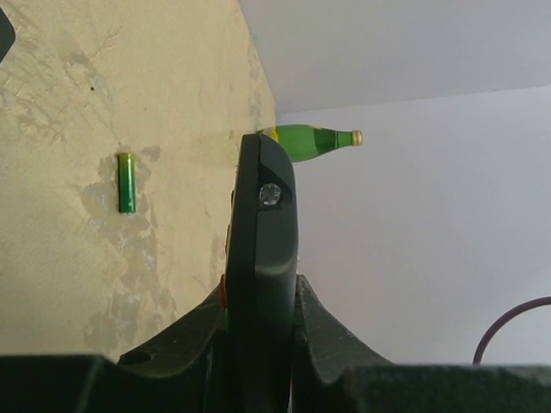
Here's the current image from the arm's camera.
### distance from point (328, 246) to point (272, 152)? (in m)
0.787

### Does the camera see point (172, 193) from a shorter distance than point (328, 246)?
yep

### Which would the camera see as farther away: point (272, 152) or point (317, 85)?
point (317, 85)

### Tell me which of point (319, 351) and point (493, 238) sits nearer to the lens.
point (319, 351)

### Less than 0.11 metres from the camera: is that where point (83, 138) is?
nope

